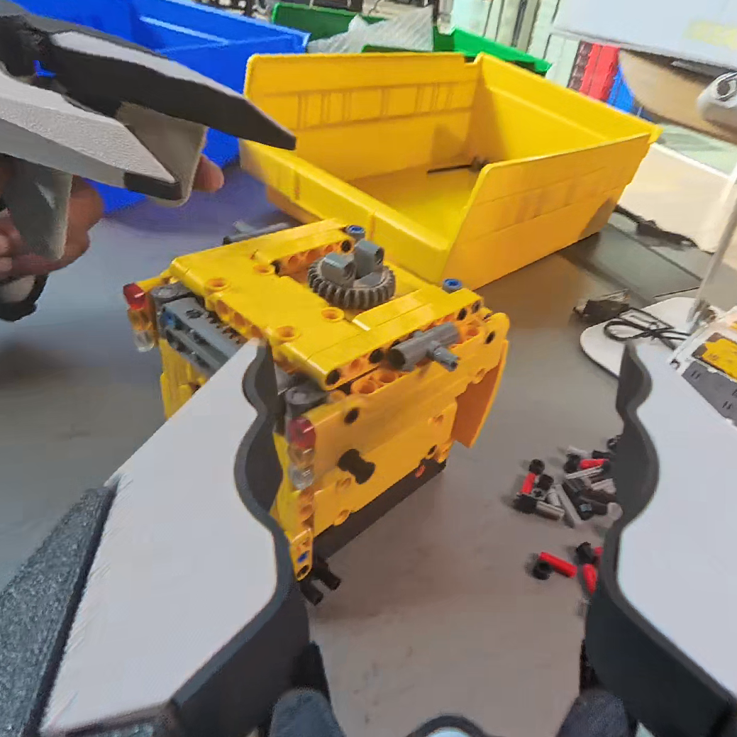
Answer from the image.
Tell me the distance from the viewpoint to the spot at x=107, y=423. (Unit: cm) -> 27.9
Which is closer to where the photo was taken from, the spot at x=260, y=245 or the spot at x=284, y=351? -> spot at x=284, y=351
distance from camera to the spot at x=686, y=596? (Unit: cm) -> 6.4
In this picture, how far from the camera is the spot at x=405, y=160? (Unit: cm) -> 57.9
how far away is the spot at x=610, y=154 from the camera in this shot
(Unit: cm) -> 43.6
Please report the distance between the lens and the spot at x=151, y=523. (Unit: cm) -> 8.6
